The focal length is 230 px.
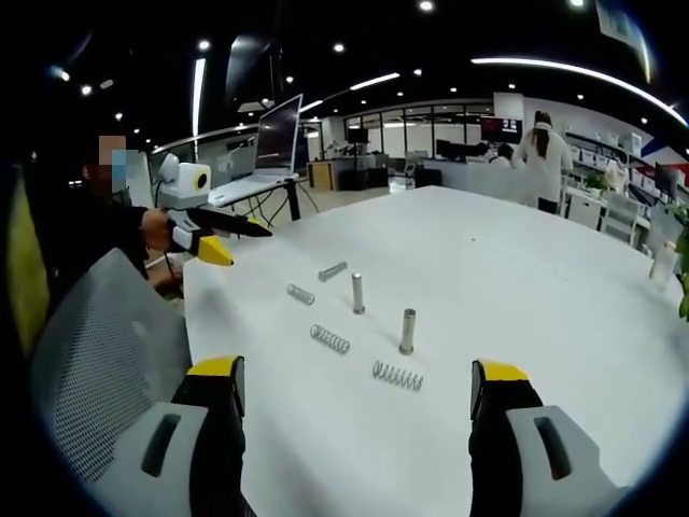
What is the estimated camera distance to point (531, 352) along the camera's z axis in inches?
7.74

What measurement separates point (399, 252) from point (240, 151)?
5.752 metres

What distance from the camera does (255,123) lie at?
4.744 meters

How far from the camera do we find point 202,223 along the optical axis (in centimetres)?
28.1

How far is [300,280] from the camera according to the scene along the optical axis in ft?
1.274

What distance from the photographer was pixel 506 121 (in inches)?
82.64

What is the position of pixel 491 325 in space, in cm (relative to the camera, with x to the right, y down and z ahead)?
(17.9, 8.1, 25.0)

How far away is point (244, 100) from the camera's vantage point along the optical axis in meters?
3.757

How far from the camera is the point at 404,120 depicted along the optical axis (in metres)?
5.223

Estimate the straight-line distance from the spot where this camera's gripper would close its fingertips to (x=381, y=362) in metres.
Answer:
0.114

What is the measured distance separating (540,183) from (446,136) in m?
4.962

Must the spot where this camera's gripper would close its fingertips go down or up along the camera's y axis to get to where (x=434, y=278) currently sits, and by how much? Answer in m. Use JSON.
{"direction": "up", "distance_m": 0.036}

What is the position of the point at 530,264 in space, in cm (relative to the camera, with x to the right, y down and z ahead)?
(36.5, 0.3, 37.1)

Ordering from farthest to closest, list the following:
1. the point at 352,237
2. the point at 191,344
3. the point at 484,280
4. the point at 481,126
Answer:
the point at 481,126
the point at 352,237
the point at 484,280
the point at 191,344

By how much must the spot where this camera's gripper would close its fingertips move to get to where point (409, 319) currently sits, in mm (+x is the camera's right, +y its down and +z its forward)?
(50, -7, 86)

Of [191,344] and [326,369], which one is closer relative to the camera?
[326,369]

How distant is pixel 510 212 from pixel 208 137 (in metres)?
6.517

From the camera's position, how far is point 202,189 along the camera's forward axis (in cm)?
26.6

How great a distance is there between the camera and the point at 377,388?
199 mm

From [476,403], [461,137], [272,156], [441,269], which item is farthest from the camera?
[461,137]

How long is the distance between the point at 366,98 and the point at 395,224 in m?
6.388

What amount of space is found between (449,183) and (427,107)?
2684mm

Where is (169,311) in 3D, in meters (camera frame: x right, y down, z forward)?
(-0.303, 0.080, 0.279)

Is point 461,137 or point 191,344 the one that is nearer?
point 191,344

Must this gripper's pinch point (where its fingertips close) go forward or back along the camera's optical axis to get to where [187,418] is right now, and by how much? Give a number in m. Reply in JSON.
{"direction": "back", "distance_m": 0.074}

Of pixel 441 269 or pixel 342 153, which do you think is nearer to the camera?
pixel 441 269

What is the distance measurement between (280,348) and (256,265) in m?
0.253
